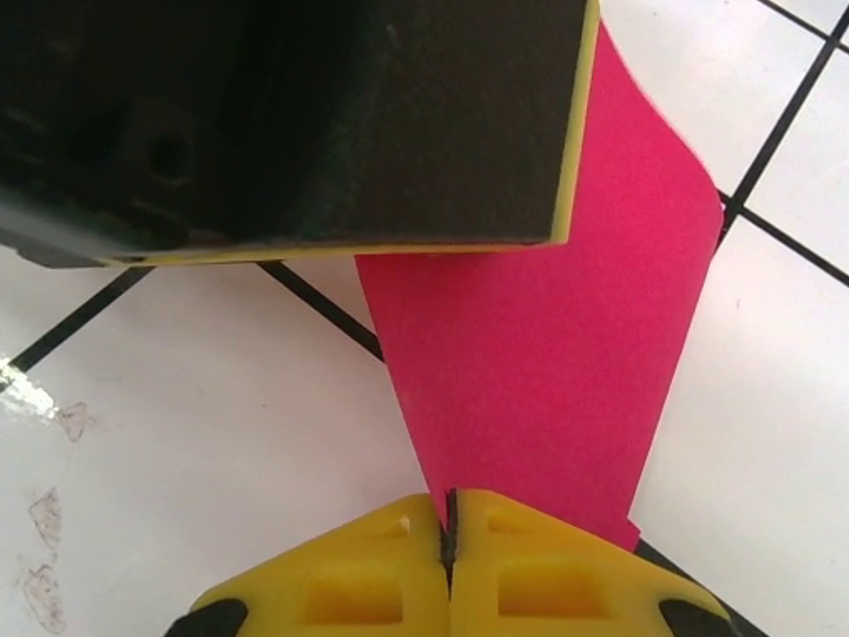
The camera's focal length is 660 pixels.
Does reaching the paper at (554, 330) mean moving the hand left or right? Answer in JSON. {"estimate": "right"}
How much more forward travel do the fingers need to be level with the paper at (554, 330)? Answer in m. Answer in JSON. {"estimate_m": 0.057}
